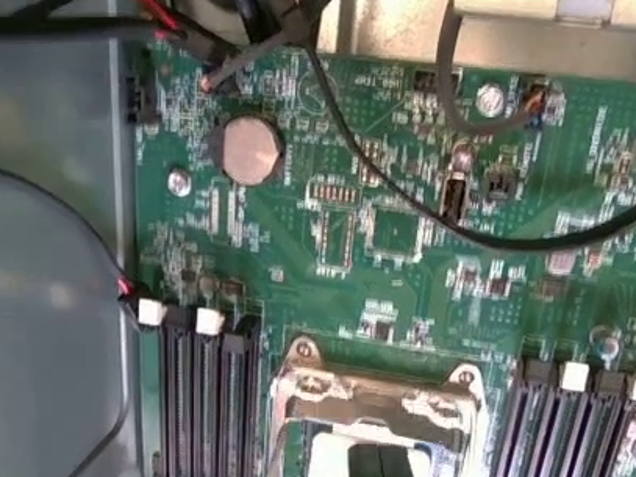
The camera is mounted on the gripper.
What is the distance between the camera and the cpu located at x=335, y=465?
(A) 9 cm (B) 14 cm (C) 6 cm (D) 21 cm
D

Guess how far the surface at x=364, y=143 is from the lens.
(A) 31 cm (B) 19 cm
B

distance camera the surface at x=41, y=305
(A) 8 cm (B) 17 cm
B

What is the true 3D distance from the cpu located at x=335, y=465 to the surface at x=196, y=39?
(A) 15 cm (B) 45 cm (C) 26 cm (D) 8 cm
A

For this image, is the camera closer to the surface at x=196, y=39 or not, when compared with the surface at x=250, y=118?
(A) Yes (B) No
A

